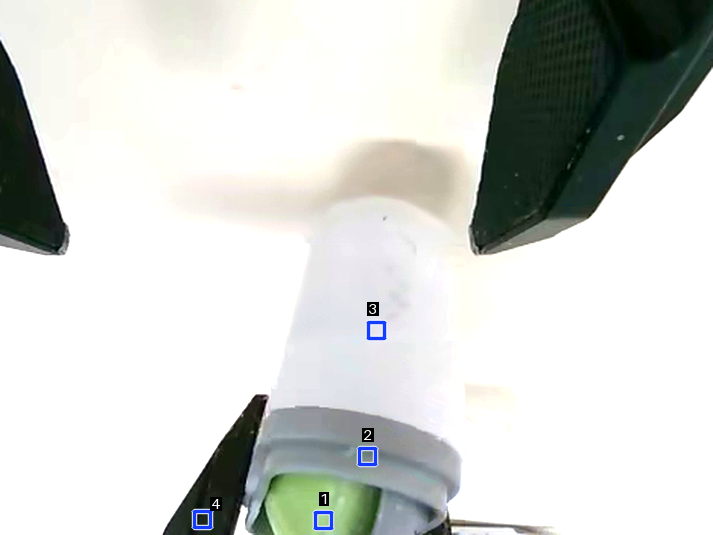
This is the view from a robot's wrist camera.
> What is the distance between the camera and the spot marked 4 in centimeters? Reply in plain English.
Estimated at 12.9 centimetres.
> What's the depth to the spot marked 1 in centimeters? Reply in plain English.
The spot marked 1 sits about 12.4 centimetres away.
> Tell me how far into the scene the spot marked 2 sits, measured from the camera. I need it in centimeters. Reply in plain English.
About 11.9 centimetres from the camera.
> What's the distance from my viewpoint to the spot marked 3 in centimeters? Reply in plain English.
The camera is 13.4 centimetres from the spot marked 3.
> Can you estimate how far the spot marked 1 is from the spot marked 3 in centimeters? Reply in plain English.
They're about 4.2 centimetres apart.
